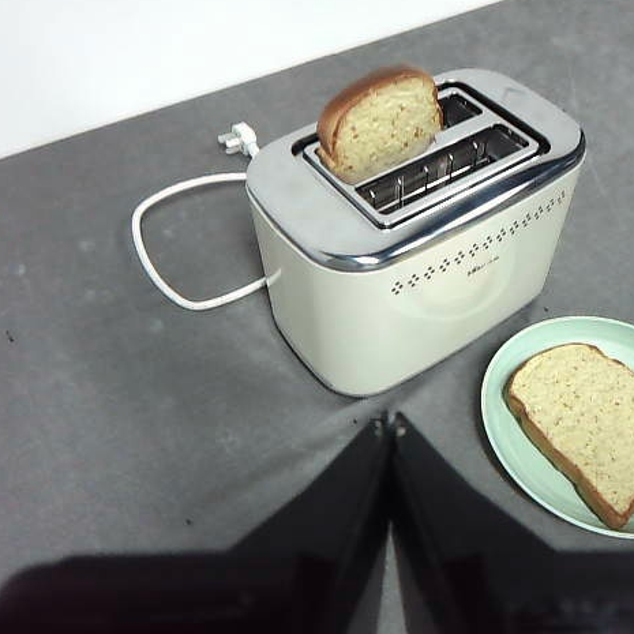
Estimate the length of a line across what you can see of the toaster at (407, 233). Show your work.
Real span ≈ 25.8 cm
Endpoints: (268, 288), (579, 166)
Span in the image = √((579 − 268)² + (288 − 166)²) = 334 px
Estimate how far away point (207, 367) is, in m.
0.552
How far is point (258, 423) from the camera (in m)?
0.517
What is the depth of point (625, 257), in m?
0.644
